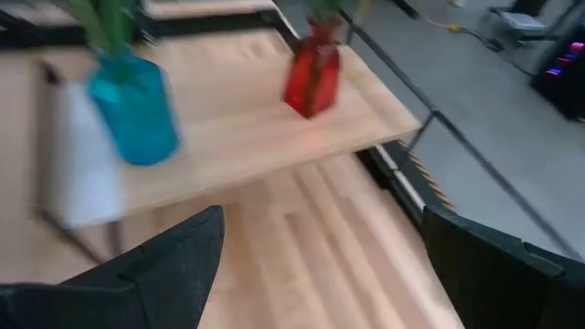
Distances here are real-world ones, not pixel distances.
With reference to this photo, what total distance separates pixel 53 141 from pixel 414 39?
3.138m

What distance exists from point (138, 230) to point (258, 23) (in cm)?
58.2

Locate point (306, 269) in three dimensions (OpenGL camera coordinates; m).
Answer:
(0.020, -0.142, -0.407)

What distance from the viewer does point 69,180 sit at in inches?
11.07

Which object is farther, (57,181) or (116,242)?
(116,242)

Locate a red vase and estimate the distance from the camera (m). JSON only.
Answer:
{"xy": [312, 77], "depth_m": 0.333}

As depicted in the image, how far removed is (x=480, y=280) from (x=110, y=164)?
318 millimetres

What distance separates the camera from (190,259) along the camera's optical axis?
0.080 m

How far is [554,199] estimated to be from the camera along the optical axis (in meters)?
1.817

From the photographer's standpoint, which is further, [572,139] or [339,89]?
[572,139]

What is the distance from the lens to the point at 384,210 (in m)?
0.478

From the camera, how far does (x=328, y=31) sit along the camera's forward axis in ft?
1.001

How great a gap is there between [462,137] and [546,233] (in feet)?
2.469

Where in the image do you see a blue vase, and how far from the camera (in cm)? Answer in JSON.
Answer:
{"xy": [136, 105], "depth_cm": 25.1}

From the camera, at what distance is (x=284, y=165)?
0.323 metres

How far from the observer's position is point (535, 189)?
184.6 cm

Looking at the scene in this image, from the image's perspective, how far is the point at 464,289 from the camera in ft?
0.269

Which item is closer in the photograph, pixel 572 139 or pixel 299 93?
pixel 299 93

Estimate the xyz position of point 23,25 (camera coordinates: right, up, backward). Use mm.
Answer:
(-526, 272, -596)
